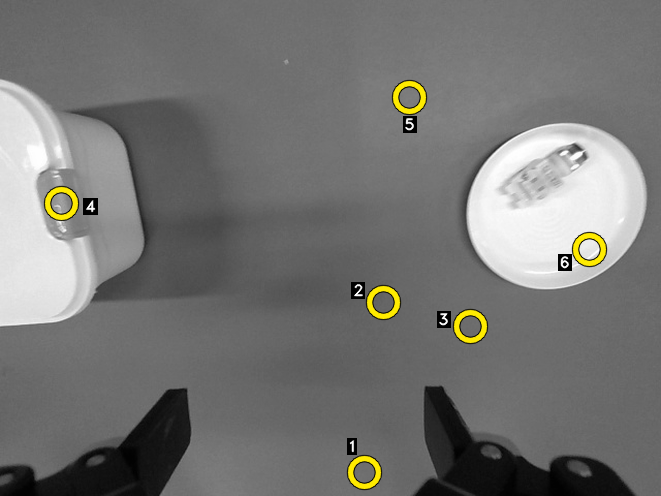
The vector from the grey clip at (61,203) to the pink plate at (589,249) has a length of 55.7 cm.
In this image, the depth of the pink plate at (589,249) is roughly 45.7 cm.
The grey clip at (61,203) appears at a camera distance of 36.9 cm.
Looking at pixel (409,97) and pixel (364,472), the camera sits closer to pixel (409,97).
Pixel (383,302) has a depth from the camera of 51.1 cm.
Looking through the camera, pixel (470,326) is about 50.1 cm away.
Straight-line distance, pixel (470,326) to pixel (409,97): 28.6 cm.
